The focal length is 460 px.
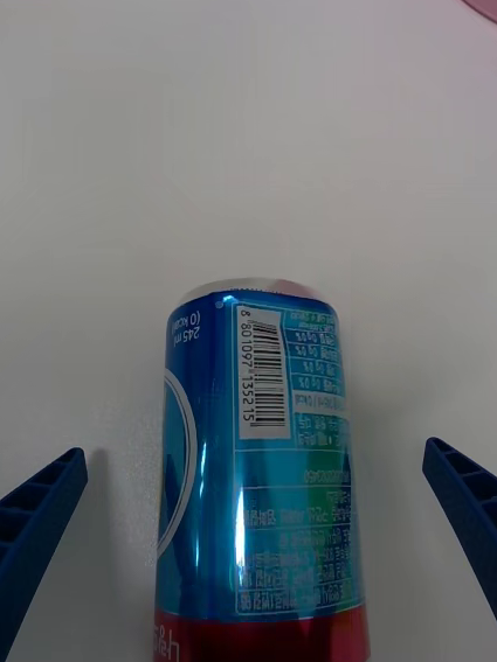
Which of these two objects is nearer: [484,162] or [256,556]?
[256,556]

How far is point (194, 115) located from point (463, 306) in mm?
141

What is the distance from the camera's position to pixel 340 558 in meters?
0.10

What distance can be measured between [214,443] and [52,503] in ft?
0.14

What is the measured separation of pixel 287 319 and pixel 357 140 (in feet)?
0.41

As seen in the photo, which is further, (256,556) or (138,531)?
(138,531)

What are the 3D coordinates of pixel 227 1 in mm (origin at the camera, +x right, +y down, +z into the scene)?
(-11, -169, 231)

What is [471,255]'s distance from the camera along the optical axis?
0.19 metres

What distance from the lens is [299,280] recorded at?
17.7cm

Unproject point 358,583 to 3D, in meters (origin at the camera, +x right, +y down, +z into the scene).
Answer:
(0.026, 0.060, 0.108)

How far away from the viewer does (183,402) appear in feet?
0.38

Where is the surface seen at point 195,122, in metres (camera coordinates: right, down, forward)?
(-0.023, -0.092, 0.201)

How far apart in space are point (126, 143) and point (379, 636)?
0.667ft

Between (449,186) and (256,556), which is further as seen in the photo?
(449,186)

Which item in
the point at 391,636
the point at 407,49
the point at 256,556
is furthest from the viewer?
the point at 407,49

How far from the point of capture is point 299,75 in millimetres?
216

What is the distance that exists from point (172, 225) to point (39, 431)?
0.294ft

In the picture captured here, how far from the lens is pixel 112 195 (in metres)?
0.18

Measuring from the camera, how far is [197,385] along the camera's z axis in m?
0.11

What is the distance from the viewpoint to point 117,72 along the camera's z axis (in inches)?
8.21

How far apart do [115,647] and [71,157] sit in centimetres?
17.8

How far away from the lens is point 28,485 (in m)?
0.12

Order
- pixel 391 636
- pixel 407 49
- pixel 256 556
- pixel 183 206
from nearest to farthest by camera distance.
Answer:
pixel 256 556 < pixel 391 636 < pixel 183 206 < pixel 407 49
